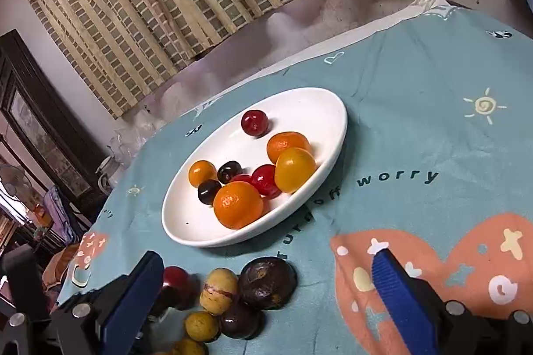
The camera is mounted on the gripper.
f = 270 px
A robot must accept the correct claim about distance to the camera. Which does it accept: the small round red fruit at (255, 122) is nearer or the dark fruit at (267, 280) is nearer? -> the dark fruit is nearer
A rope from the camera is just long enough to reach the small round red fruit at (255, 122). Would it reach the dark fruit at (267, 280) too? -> yes
